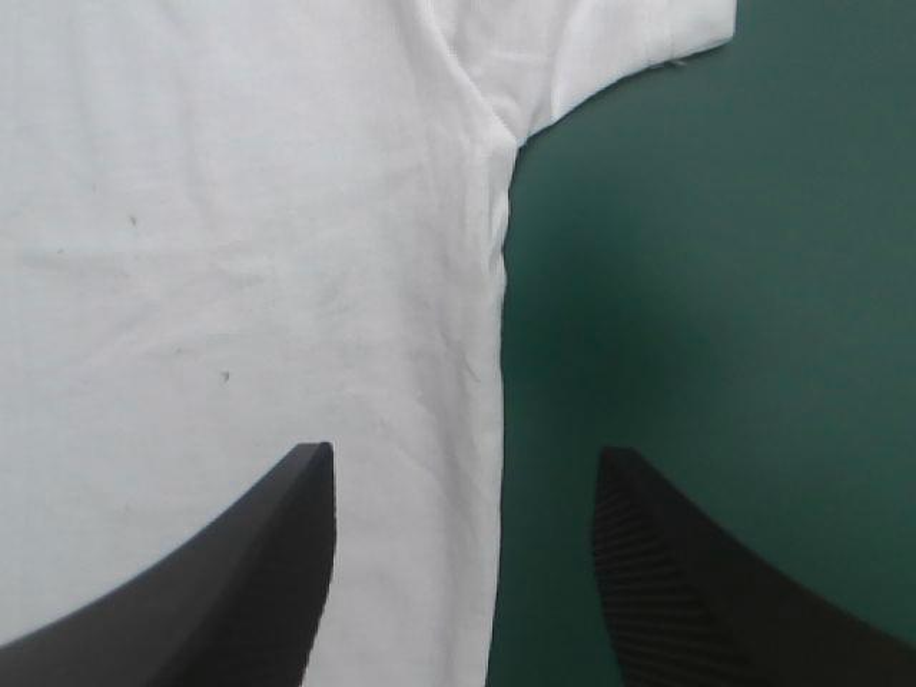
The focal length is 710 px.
finger-to-T-shirt at (x=245, y=244) gap (inches): 5
Euclidean distance to the teal-green cover at (x=716, y=317) from fingertips (inches): 4
the sleeve at (x=616, y=43) distance from lens (inches): 7
offset from gripper axis to the sleeve at (x=616, y=43) (inches): right by 2 and up by 3
